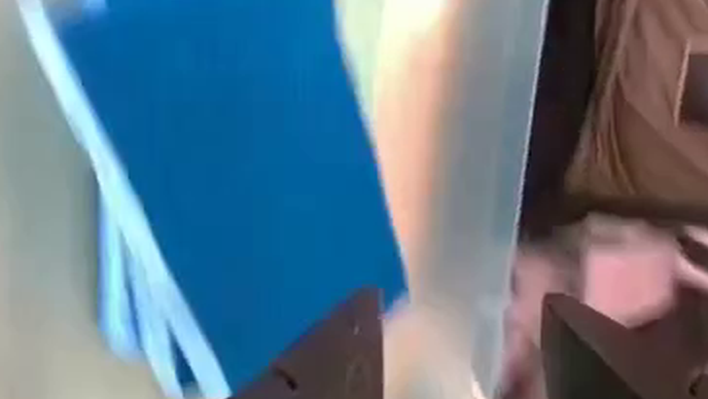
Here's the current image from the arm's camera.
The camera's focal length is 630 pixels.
The direct distance between the surface at [214, 111] and the surface at [168, 199] works out to 0.02 meters.
The surface at [362, 357] appears at a camera distance of 0.08 meters.
Measured in 3D, the distance from the surface at [362, 357] to the surface at [261, 329] is 0.06 meters.
The surface at [261, 329] is at a depth of 0.13 meters.
Along the camera's viewing axis, the surface at [12, 59] is 0.15 meters out.
The distance between the lens and the surface at [335, 361] is 0.08 meters.
